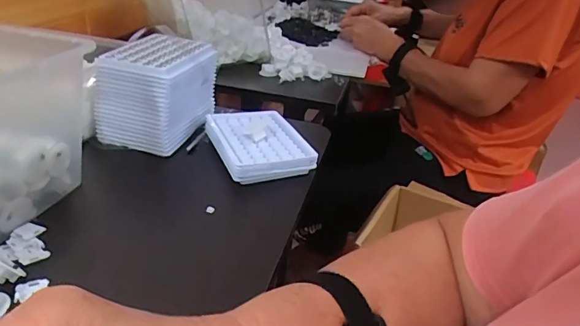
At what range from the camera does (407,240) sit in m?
0.315

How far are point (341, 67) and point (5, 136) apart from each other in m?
0.758

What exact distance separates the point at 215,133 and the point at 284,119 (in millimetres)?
89

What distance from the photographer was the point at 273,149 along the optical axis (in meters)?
0.492

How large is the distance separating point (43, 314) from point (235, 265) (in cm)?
30.0

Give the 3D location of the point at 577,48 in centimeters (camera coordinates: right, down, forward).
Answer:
(52.4, -20.8, 79.3)

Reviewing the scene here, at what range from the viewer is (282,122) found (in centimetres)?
54.2

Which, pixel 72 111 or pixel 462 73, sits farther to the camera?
pixel 462 73

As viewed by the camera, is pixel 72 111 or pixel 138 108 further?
pixel 138 108

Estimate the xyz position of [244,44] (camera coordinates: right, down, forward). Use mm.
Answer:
(-75, -198, 726)

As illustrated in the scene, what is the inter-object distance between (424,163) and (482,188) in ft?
0.418

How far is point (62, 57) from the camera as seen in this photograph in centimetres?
39.2

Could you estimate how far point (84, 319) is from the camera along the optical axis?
0.529 feet

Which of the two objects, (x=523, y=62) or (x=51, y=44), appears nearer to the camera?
(x=51, y=44)

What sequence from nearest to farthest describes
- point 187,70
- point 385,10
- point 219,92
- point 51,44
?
point 51,44, point 187,70, point 219,92, point 385,10

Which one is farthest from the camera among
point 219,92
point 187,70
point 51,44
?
point 219,92

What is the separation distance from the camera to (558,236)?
23.3cm

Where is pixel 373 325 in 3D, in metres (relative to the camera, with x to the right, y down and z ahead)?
(0.049, 0.096, 0.256)

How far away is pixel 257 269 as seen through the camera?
0.448m

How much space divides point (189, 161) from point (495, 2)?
26.23 inches

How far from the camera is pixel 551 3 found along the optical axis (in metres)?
0.749

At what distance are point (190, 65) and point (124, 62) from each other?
6.9 cm

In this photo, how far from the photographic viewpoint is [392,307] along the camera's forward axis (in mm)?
266
